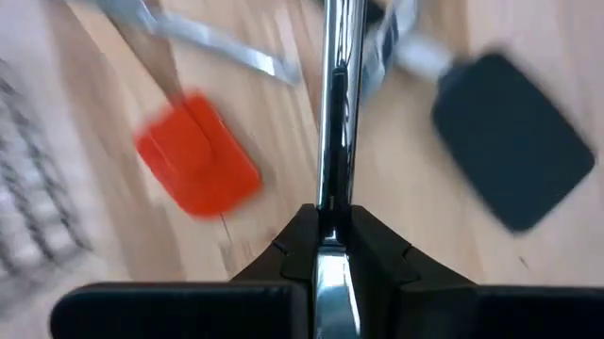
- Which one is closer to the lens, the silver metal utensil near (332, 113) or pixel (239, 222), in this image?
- the silver metal utensil near (332, 113)
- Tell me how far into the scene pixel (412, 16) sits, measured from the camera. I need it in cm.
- 20.7 centimeters
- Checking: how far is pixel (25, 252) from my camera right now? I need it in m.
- 0.242 meters
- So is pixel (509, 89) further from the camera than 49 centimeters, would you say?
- no
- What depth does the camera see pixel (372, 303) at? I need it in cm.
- 7.5 centimeters
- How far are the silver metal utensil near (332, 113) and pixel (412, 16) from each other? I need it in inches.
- 6.3 inches
